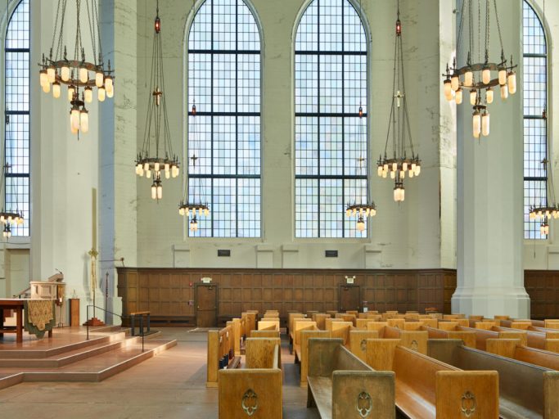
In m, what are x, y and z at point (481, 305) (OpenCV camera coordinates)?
(4.93, 2.35, 17.30)

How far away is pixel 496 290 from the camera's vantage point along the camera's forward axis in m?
17.3

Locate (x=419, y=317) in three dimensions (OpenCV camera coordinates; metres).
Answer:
(2.67, 2.05, 13.53)

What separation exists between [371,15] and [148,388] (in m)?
20.1

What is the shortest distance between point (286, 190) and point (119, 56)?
7.37 meters

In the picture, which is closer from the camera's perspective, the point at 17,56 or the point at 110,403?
the point at 110,403

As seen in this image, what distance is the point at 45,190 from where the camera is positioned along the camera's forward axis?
1817 cm

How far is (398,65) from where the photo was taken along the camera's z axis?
25.8m

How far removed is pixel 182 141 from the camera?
25522 millimetres

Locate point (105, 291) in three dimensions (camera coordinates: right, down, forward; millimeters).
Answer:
(-5640, 2661, 22963)

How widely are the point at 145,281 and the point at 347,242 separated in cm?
733

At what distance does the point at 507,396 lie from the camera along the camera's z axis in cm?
529

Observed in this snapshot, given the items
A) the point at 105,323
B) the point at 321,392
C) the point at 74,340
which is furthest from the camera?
the point at 105,323

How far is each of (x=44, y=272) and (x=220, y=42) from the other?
11.9m

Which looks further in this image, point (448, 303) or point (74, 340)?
point (448, 303)

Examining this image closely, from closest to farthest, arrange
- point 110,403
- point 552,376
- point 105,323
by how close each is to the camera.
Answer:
point 552,376
point 110,403
point 105,323

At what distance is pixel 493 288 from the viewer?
56.7ft

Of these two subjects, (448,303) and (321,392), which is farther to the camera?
(448,303)

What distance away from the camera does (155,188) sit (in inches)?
817

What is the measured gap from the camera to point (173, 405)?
769 cm

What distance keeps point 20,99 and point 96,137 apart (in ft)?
23.6

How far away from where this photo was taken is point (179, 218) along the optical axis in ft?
82.9

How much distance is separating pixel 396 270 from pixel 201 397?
702 inches
